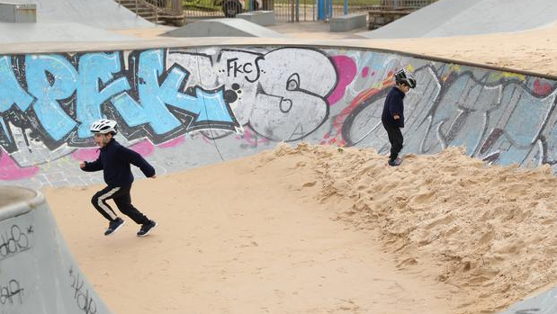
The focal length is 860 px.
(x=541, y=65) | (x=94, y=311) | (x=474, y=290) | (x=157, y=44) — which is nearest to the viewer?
(x=94, y=311)

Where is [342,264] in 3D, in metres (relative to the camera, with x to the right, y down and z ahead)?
(0.72, 1.21, 9.69)

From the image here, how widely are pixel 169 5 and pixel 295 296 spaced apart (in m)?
23.1

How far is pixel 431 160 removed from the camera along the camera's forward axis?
11.7 metres

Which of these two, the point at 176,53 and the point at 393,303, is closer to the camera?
the point at 393,303

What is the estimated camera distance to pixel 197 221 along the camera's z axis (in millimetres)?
11801

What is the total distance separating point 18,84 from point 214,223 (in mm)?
4714

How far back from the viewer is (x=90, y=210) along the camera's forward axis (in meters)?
12.4

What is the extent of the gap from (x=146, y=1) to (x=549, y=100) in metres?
21.0

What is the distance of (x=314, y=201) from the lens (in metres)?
12.2

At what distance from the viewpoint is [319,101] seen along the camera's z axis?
619 inches

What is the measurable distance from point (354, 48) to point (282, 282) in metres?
7.55

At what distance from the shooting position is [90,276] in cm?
967

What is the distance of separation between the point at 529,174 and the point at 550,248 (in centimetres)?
213

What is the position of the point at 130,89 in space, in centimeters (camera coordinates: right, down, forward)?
(-258, -117, 1501)

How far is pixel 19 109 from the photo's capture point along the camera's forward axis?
1401 centimetres

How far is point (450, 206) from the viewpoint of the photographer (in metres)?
10.1

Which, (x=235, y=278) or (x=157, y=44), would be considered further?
(x=157, y=44)

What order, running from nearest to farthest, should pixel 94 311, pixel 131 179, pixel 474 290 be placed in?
pixel 94 311, pixel 474 290, pixel 131 179

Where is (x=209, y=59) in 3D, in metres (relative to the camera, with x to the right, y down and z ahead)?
(-1.27, -1.78, 15.79)

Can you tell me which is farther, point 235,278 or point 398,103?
point 398,103

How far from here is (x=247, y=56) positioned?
1591 centimetres

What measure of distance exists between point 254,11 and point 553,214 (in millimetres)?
23877
